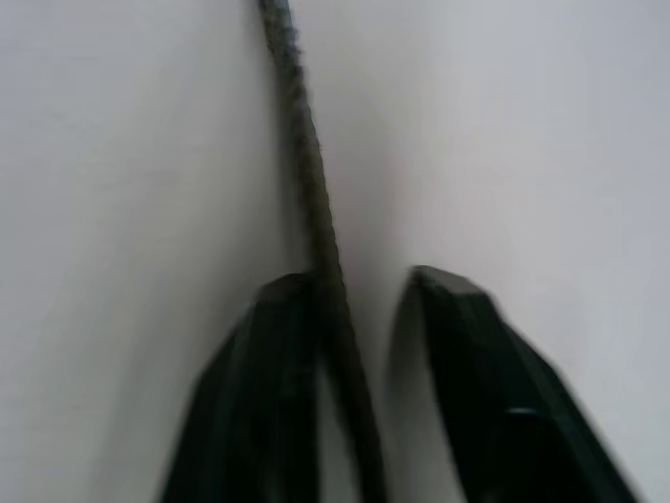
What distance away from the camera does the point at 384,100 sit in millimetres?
103

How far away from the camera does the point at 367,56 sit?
0.104 metres

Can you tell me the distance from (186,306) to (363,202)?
0.153 feet

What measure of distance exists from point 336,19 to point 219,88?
34 millimetres

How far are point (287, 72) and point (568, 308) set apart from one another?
0.090 m

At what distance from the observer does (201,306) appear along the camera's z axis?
3.60 inches

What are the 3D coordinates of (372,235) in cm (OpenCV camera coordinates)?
(0.8, -0.3, 9.7)

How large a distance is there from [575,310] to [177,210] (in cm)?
10.1

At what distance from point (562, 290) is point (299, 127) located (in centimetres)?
7.7

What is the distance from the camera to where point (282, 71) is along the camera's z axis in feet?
0.312

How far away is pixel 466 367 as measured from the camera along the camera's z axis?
0.223ft

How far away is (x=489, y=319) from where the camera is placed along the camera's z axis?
7.0cm

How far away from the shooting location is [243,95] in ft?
0.312

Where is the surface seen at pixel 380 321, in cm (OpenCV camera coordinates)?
(1.0, 1.6, 9.3)

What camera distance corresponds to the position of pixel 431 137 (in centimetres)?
10.5

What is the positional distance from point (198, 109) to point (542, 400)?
0.091m

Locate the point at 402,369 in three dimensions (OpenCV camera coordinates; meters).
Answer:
(0.015, 0.027, 0.090)

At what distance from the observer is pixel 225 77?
3.75 inches
